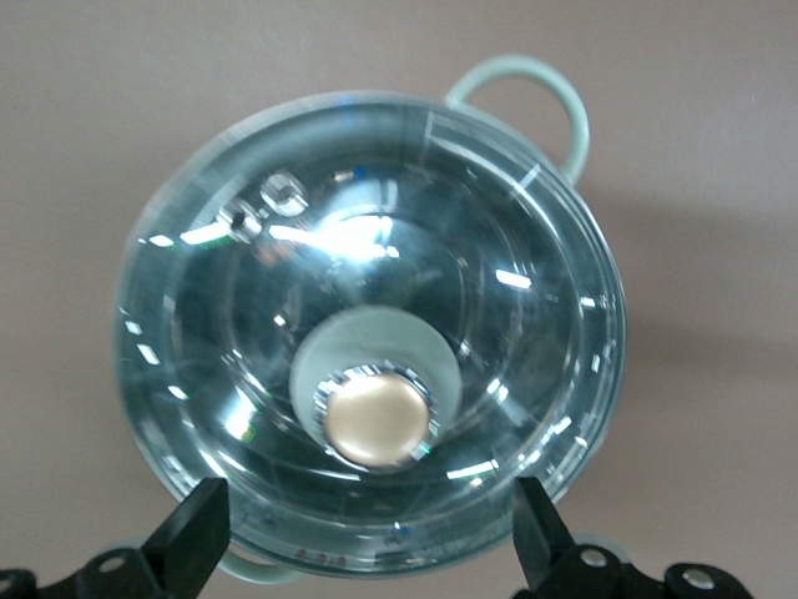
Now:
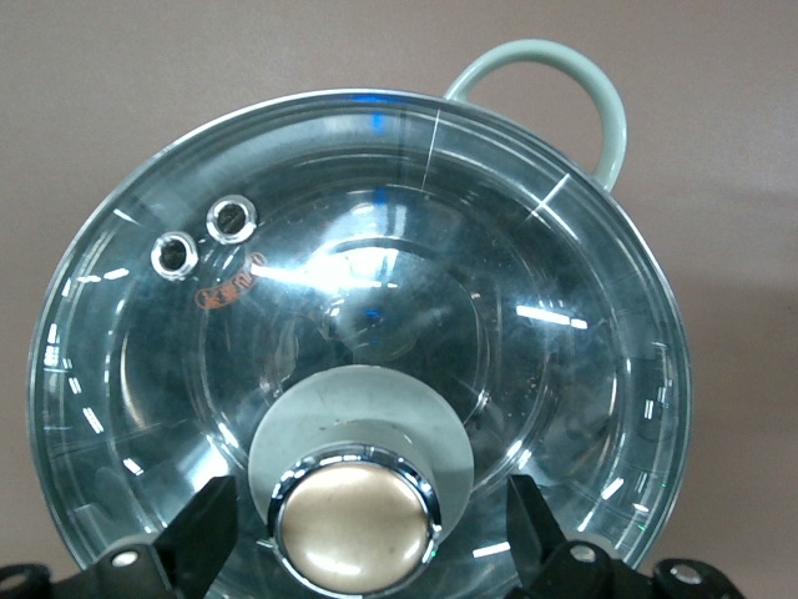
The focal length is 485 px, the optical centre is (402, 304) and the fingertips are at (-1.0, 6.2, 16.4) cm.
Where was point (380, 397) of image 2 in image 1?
[395, 332]
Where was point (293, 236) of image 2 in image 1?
[320, 205]
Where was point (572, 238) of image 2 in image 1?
[543, 219]
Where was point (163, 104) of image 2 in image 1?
[193, 82]
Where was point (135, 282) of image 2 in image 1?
[202, 241]
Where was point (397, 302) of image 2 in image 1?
[403, 263]
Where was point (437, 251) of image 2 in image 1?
[432, 223]
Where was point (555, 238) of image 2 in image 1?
[529, 218]
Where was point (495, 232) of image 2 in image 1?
[481, 210]
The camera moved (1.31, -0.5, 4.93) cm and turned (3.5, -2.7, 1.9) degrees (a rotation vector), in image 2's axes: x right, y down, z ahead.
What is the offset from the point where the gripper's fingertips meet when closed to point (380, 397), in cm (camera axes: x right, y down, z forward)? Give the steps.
Match in image 1: (395, 332)
Lens distortion: small
Corrected for the turn = (395, 332) rotated by (-3.5, 2.7, -1.9) degrees = (419, 362)
Shift in x = 419 - 380 = 39 px
Pixels from centre = 419 - 402 = 17 px
Depth = (focal length · move right - pixels from centre · move ahead) / shift = (485 · 1.31 - 17 · 4.93) / 39 = (635.35 - 83.81) / 39 = 551.54 / 39 = 14.1 cm
Right of the camera = (x - centre x) · depth / focal length = (380 - 402) · 14.1 / 485 = -0.6 cm
Down from the camera = (y - centre y) · depth / focal length = (397 - 304) · 14.1 / 485 = 2.7 cm
From the fingertips = (right, down, depth) - fingertips = (-0.6, 2.7, 14.1) - (-1.0, 6.2, 16.4) = (0.4, -3.5, -2.3) cm
If I closed now, would that point be between the fingertips? no
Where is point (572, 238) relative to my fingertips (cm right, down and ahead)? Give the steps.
Match in image 1: (543, 219)
Lens distortion: small
Corrected for the turn = (543, 219) rotated by (-3.5, 2.7, -1.9) degrees = (564, 243)
Shift in x = 564 - 572 = -8 px, too small to triangulate
Depth ≈ 17.3 cm
Right of the camera = (x - centre x) · depth / focal length = (572 - 402) · 17.3 / 485 = 6.1 cm
Down from the camera = (y - centre y) · depth / focal length = (238 - 304) · 17.3 / 485 = -2.4 cm
From the fingertips = (right, down, depth) - fingertips = (6.1, -2.4, 17.3) - (-1.0, 6.2, 16.4) = (7.1, -8.6, 0.9) cm
If I closed now, would that point be between the fingertips? no
